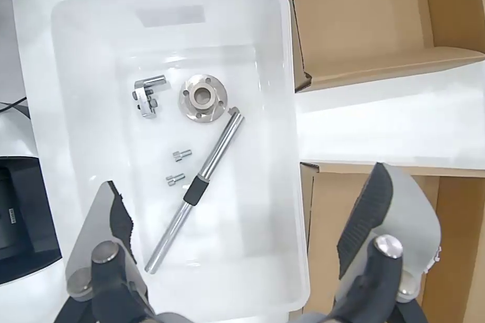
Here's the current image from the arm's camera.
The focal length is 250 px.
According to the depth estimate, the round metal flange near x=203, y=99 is 30.4 centimeters from the camera.
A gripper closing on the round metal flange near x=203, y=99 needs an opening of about 5.8 centimeters.
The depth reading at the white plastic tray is 32.8 centimeters.
